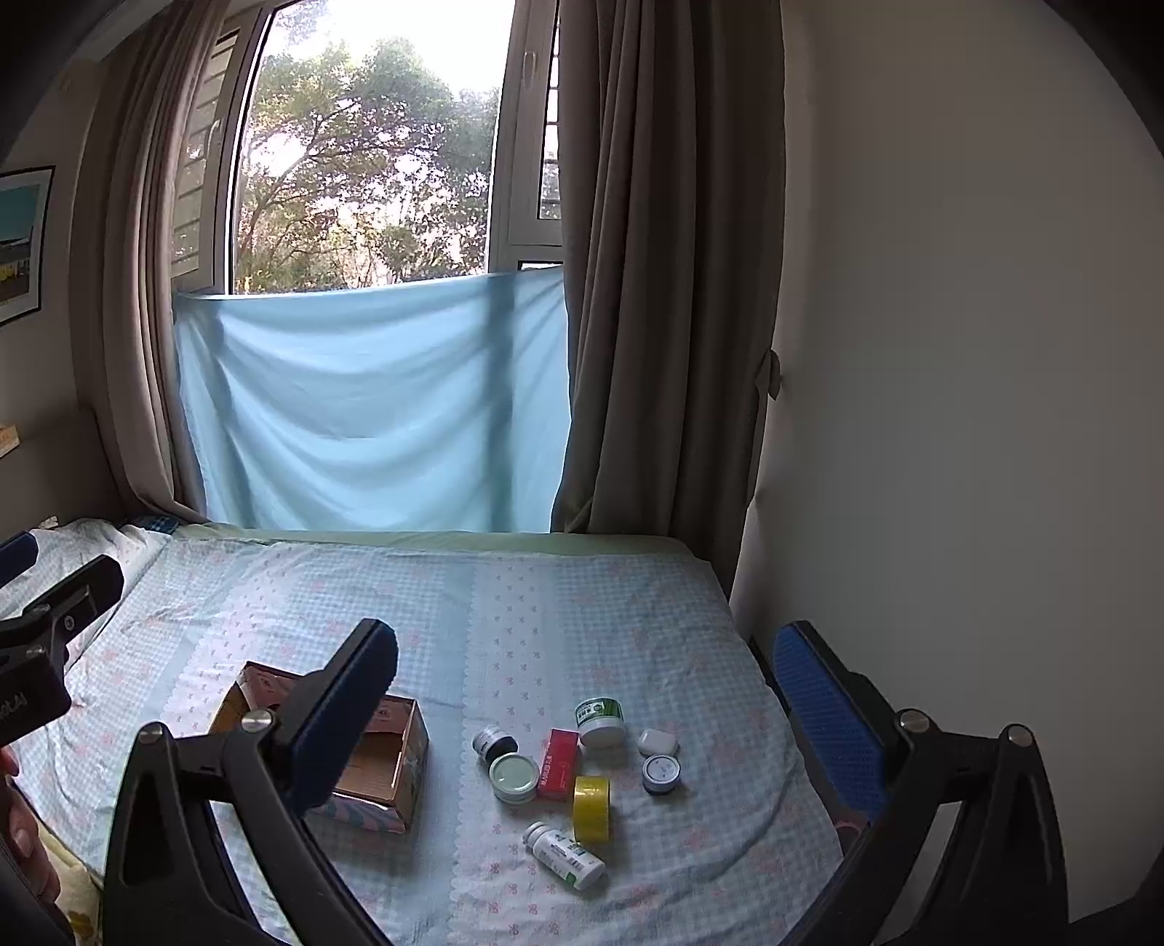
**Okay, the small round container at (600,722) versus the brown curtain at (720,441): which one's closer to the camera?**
The small round container.

